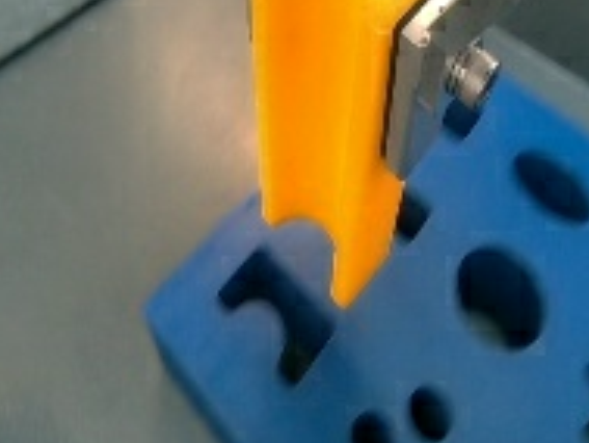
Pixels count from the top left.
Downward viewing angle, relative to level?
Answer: 56°
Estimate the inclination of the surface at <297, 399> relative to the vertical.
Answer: 89°
